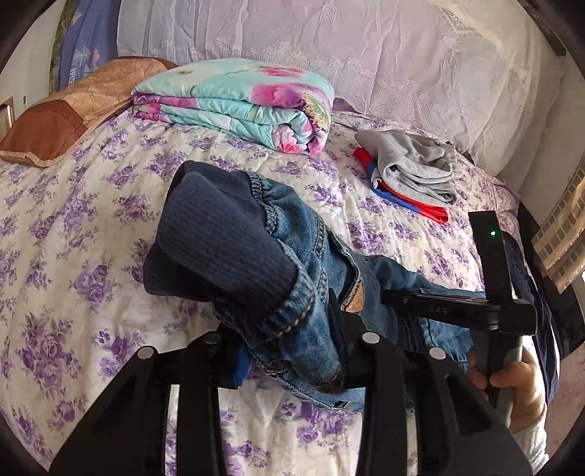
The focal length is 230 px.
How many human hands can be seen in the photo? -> One human hand can be seen.
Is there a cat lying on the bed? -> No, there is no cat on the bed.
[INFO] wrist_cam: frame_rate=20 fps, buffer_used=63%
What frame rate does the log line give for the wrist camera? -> The log line gives a frame rate of 20 fps.
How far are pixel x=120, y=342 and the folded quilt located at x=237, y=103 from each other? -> approx. 16 in
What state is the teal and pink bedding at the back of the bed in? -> Folded up
